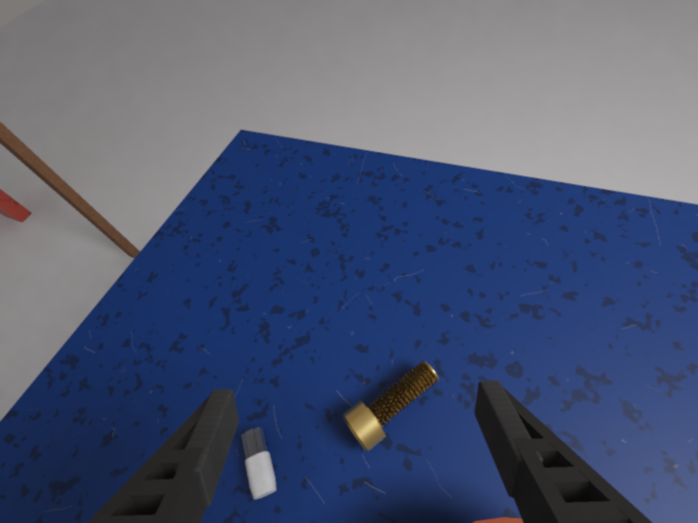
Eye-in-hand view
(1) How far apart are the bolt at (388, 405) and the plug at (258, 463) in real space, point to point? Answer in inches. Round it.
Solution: Roughly 3 inches
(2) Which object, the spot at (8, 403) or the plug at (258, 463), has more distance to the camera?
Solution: The spot at (8, 403)
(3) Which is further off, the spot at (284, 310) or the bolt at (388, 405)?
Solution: The spot at (284, 310)
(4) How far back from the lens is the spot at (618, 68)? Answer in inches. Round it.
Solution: Roughly 70 inches
